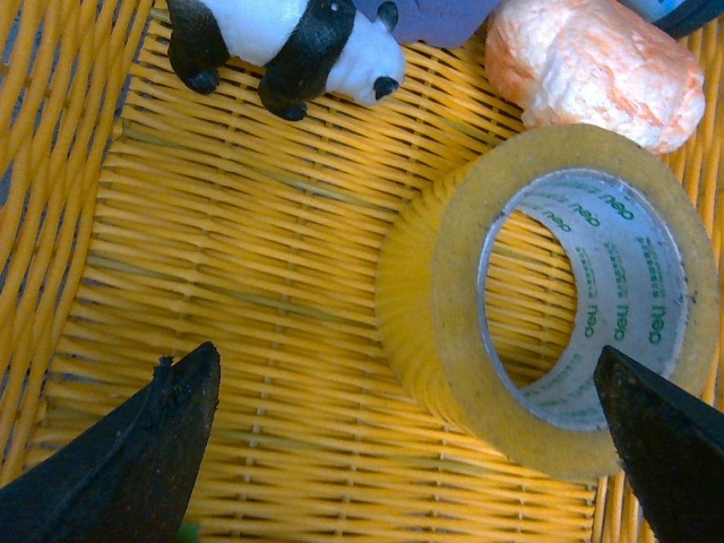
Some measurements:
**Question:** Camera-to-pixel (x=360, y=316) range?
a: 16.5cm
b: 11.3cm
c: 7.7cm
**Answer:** a

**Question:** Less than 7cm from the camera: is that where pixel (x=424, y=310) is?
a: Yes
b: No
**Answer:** b

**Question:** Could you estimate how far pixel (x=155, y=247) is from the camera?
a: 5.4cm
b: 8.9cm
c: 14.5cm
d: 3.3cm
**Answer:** c

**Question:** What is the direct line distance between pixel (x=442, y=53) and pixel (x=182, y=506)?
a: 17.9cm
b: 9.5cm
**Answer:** a

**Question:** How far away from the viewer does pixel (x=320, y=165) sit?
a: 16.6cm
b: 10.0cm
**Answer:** a

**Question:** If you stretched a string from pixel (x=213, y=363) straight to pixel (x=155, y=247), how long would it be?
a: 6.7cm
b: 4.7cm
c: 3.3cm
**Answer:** a

